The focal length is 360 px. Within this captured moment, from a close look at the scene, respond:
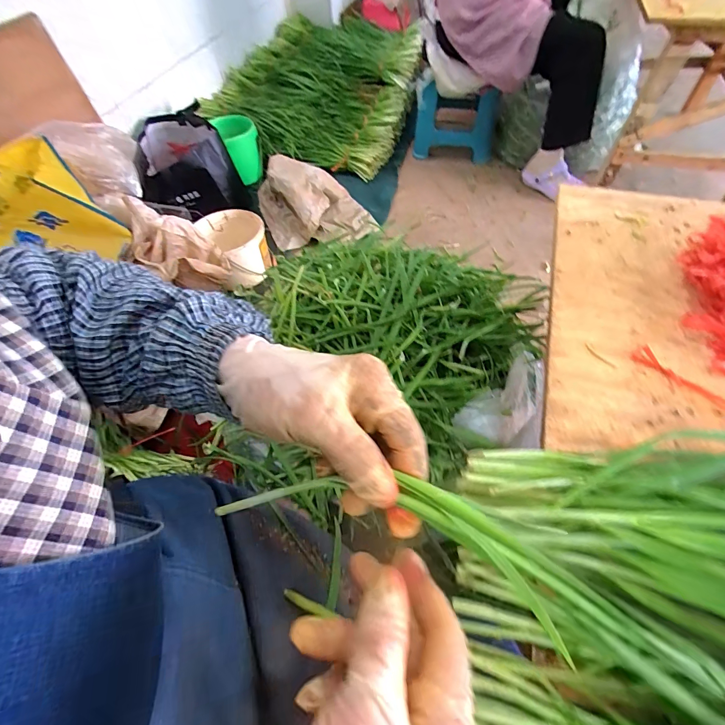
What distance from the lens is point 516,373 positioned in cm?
44.0

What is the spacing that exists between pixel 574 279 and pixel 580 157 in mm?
1173

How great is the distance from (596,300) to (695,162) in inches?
45.62

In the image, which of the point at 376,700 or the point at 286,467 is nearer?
the point at 376,700

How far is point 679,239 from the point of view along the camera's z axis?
40.7 centimetres

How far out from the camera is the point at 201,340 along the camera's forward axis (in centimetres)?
20.7

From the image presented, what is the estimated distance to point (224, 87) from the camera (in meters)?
1.257

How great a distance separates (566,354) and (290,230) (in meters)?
1.026

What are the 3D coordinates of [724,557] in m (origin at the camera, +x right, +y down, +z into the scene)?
(0.191, 0.103, 0.189)

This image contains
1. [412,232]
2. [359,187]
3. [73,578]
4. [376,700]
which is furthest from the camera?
[359,187]

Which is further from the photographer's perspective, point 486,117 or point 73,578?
point 486,117

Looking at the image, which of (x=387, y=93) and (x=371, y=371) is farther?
(x=387, y=93)

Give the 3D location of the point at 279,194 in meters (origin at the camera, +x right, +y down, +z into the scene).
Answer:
(-0.265, -0.538, 1.144)

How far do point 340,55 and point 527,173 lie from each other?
2.595ft

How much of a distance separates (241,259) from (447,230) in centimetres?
71.8

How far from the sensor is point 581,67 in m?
1.015

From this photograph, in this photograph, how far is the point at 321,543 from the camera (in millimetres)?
343

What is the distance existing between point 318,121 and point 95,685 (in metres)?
1.561

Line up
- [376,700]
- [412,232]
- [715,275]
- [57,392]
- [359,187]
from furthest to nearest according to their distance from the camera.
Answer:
[359,187] → [412,232] → [715,275] → [57,392] → [376,700]

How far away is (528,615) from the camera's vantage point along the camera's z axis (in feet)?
0.745

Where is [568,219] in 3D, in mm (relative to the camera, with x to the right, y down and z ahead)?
(249, -173, 432)

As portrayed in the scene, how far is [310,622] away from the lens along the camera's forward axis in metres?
0.172

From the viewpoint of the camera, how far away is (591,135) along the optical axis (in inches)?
45.37
